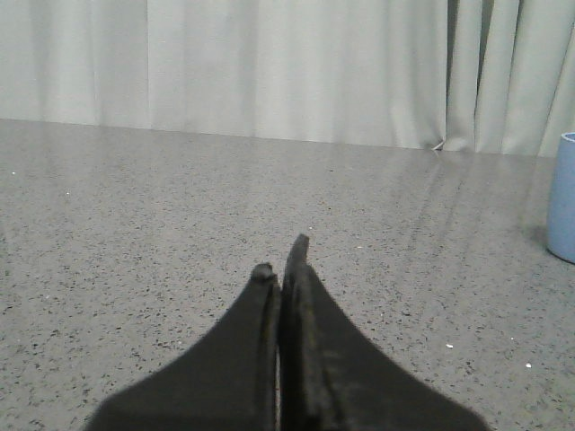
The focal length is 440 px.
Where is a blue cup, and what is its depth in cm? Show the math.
Location: (561, 199)
Endpoints: (561, 138), (561, 258)
Apparent size = 258 - 138 = 120 px
Physical size: about 10.6 cm
Depth = focal length * physical size / apparent size = 440 * 10.6 / 120 = 38.9 cm
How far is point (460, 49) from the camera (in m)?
0.74
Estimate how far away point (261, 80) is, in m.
0.76
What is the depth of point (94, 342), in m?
0.25
